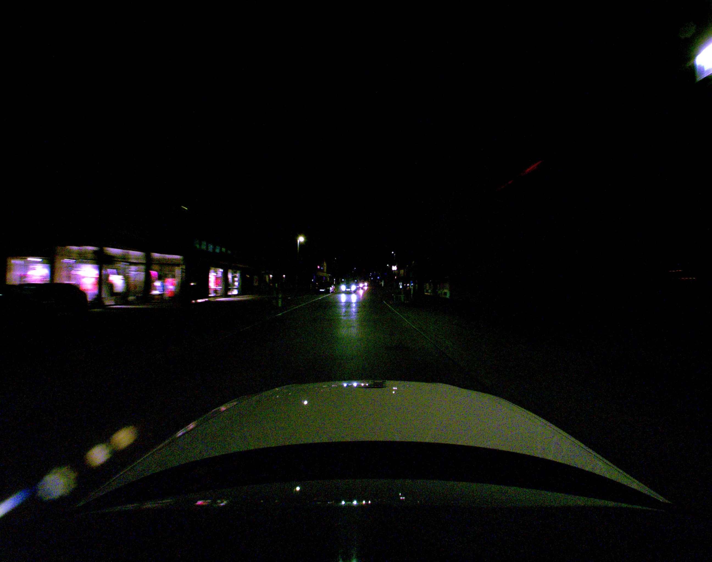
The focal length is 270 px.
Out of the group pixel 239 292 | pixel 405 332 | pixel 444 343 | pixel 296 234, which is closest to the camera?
pixel 444 343

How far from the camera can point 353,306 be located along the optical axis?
55.0ft

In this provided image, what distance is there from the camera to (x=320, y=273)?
48693 mm

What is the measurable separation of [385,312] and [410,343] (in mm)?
6642

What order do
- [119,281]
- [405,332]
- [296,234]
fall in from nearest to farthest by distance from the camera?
[405,332]
[119,281]
[296,234]

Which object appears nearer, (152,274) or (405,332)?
(405,332)

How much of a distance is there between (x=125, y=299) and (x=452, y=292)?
21606mm

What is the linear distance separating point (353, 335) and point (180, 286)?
1509cm

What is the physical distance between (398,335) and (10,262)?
21359mm

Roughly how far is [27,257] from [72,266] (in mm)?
2143

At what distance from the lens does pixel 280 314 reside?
12747 mm

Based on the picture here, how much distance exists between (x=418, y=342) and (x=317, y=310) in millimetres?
8526

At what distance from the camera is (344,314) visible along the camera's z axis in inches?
497

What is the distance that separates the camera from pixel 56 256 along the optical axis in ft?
46.6

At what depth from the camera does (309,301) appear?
20394mm

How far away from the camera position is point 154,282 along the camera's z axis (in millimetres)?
17107

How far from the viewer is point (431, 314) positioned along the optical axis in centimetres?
1191

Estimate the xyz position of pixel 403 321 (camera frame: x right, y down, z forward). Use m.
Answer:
(1.66, 1.62, 10.32)

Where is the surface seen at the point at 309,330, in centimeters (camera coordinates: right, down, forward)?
(-165, 162, 853)

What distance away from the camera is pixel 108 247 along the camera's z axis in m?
14.4

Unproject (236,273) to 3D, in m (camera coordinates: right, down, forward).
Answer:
(-11.31, -0.57, 24.30)

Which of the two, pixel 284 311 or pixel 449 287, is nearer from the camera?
pixel 284 311

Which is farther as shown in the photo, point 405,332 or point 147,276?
point 147,276
